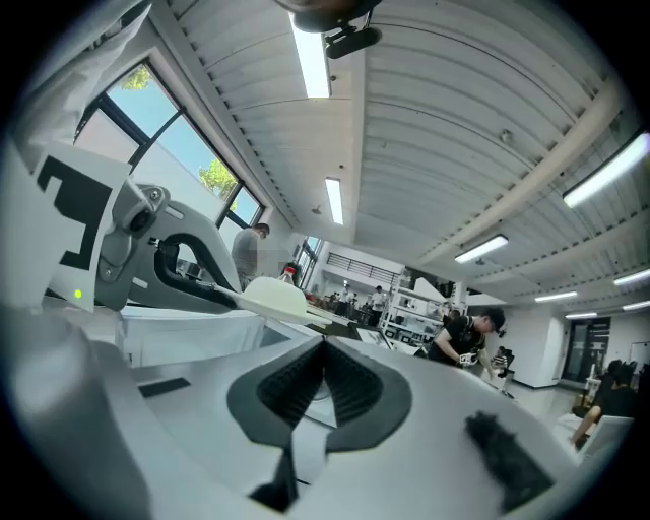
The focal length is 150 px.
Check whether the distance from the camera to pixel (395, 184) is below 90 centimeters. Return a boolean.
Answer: False
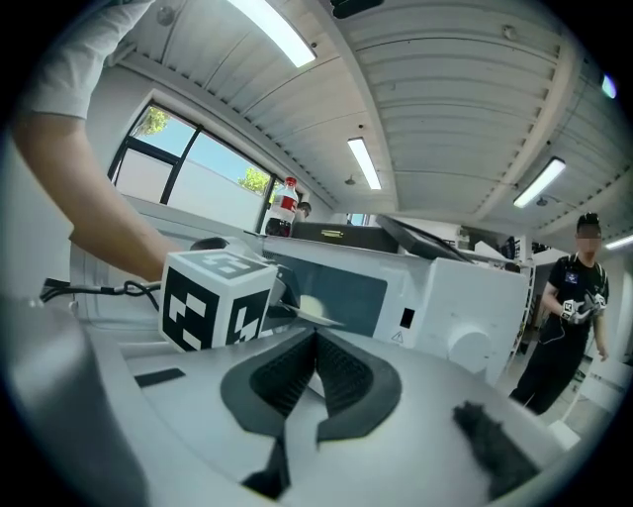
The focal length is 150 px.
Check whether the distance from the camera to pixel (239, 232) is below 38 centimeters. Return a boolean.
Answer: True
